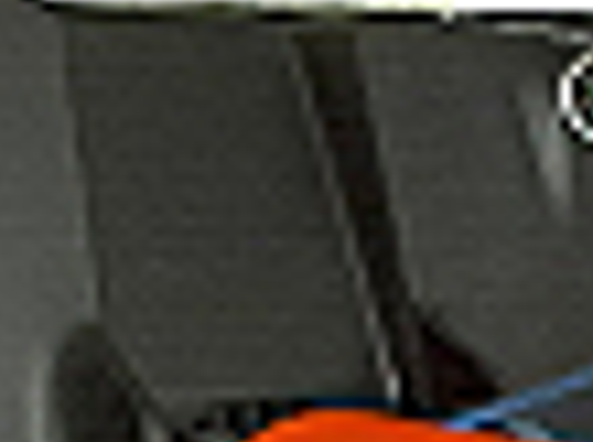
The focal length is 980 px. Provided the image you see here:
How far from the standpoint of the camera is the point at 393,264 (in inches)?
23.29

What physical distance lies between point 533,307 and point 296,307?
0.506 ft

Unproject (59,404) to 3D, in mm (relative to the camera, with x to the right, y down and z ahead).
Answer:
(-106, 84, 432)

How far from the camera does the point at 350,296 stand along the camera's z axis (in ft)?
1.96

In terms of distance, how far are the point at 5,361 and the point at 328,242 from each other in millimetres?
237

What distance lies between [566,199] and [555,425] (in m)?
0.15

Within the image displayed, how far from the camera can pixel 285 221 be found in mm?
594

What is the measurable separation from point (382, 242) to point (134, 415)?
0.729 feet

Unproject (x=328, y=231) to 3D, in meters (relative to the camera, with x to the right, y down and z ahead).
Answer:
(0.017, 0.007, 0.608)

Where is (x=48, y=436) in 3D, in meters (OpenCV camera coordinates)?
(-0.110, 0.097, 0.425)

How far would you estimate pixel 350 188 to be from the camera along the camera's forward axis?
2.008 ft

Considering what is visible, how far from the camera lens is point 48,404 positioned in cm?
43.0

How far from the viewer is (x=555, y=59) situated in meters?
0.71

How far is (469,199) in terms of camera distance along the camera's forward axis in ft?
2.08

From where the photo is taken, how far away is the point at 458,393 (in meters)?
0.58

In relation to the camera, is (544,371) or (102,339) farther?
(544,371)

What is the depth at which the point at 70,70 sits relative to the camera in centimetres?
54.7

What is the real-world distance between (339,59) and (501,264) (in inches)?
6.19

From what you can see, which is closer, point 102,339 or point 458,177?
point 102,339

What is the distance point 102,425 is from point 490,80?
364 millimetres
